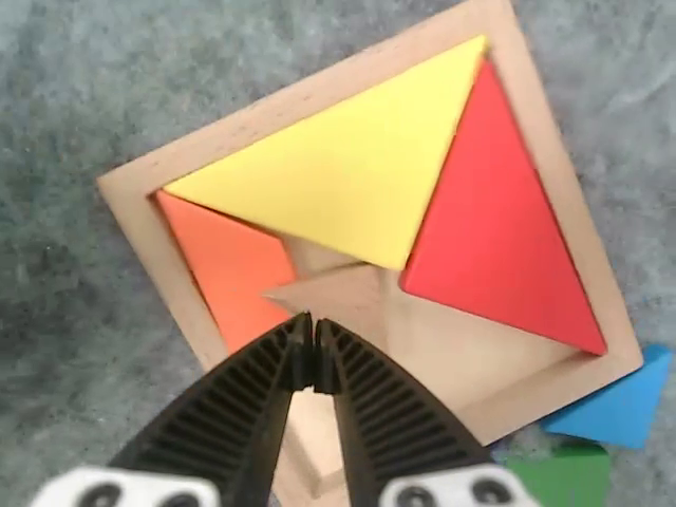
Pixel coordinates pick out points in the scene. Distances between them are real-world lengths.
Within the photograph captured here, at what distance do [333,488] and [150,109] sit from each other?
0.415 ft

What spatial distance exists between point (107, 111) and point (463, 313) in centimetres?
12.0

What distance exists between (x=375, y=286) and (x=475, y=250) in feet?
0.102

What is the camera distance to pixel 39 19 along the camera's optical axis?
13.0 centimetres

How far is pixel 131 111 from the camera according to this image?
0.135 meters

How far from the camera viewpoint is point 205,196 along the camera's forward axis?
13.1 centimetres

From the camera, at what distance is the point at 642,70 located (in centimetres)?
14.3

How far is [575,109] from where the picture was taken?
0.469 ft

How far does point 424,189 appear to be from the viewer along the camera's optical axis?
13.5 centimetres

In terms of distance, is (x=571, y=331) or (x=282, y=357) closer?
(x=282, y=357)

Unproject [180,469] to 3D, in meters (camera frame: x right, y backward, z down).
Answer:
(-0.025, -0.078, 0.036)

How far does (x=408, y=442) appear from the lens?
0.084 meters

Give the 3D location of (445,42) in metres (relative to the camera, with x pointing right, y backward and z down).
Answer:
(0.031, -0.131, -0.056)

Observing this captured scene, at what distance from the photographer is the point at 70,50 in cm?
13.2

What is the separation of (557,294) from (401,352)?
4.9cm

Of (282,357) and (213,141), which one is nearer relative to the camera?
(282,357)

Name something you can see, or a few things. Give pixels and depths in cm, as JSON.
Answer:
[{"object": "large yellow triangle", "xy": [338, 169], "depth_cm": 13.3}, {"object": "square wooden tray", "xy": [264, 120], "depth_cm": 12.9}, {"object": "large red triangle", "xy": [498, 233], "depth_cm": 13.9}]
